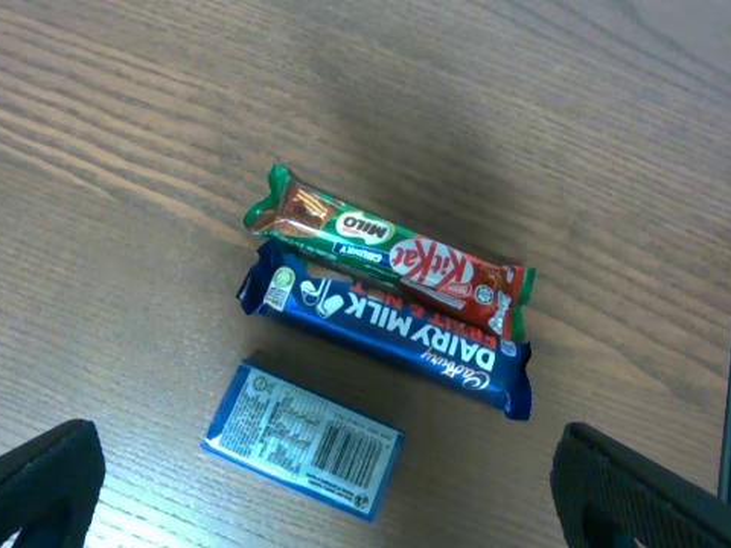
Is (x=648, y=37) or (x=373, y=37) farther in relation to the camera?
(x=648, y=37)

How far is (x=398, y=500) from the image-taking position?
22.3cm

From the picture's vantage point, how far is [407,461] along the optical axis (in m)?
0.228

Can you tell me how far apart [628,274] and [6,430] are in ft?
1.023

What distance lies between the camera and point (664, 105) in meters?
0.317

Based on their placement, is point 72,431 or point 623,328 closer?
point 72,431

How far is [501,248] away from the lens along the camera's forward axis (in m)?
0.267

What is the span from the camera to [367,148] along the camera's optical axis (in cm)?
26.7

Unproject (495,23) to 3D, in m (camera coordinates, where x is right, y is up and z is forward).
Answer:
(0.079, 0.153, 0.308)

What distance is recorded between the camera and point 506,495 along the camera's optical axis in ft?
0.767

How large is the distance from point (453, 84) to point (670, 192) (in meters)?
0.141

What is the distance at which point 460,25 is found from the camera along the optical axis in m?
0.302

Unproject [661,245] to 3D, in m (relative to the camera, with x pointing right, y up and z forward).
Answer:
(0.164, 0.016, 0.289)

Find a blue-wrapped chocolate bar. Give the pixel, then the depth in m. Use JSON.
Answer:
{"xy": [389, 323], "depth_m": 0.225}

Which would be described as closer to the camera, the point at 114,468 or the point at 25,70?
the point at 114,468

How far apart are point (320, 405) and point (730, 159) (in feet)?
0.955

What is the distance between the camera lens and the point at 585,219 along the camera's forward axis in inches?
11.13

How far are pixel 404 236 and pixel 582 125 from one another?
145mm
